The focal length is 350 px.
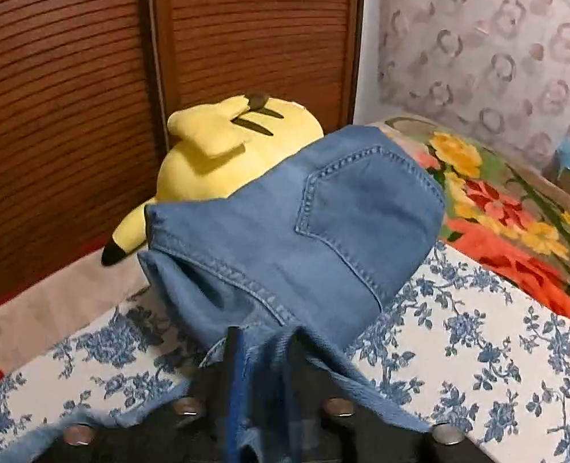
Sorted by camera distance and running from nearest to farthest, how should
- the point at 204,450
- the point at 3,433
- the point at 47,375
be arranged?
the point at 204,450 < the point at 3,433 < the point at 47,375

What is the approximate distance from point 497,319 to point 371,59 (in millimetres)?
2051

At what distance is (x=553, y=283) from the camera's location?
26.64 inches

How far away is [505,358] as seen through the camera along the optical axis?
0.249 meters

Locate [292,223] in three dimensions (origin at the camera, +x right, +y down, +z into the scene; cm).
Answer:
(0.6, -0.7, 28.6)

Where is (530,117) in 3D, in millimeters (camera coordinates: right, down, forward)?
(1259, -594, 1463)

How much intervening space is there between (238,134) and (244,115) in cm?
14.0

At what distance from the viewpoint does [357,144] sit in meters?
0.357

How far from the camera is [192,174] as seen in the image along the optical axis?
1.902ft

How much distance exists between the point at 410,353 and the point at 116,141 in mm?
672

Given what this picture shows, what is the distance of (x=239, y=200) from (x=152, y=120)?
1.774 ft

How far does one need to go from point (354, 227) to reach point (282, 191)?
0.068m

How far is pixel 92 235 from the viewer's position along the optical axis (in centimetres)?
72.5

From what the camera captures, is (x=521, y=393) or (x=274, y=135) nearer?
(x=521, y=393)

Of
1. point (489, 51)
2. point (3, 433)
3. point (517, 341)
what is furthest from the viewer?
point (489, 51)

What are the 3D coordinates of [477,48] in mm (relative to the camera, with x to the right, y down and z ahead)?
(1009, -955, 1503)

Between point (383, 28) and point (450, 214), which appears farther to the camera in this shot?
point (383, 28)

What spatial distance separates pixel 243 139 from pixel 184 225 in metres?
0.378

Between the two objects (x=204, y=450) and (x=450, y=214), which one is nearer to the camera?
(x=204, y=450)

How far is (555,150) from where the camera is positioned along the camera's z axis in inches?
56.13

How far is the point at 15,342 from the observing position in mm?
423

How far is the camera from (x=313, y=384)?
0.094 m

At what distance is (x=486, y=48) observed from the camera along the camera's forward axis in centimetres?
146.9
